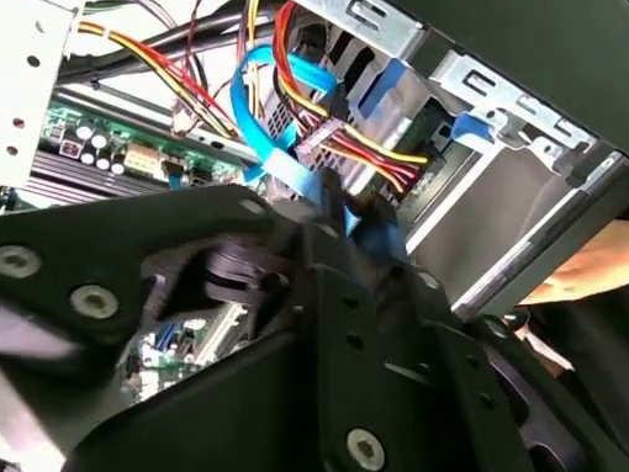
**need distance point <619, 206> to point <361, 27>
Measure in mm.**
146 millimeters

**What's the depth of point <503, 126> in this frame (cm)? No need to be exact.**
19 centimeters

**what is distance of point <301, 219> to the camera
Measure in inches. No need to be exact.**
5 inches

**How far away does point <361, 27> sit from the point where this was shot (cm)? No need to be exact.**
14 centimeters

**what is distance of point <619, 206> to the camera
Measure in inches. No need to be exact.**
8 inches

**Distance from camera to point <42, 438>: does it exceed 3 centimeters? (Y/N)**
Y

